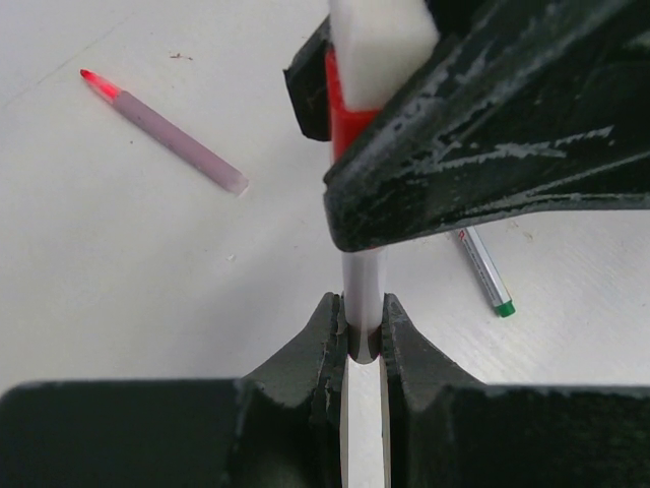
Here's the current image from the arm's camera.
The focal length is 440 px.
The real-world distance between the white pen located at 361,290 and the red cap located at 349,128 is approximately 4.9 cm.
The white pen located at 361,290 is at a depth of 9.5 cm.
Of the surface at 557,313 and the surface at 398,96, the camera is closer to the surface at 398,96.
